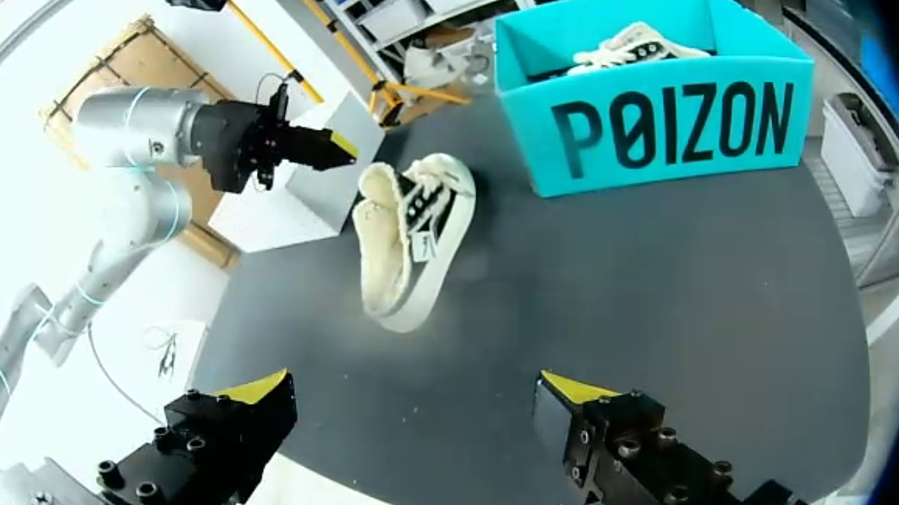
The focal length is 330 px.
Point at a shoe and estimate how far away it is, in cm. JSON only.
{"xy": [413, 214], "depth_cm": 37.5}
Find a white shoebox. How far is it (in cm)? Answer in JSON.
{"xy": [307, 205], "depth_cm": 52.9}
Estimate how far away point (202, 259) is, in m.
1.391
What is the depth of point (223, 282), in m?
1.479
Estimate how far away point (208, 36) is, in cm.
132.2
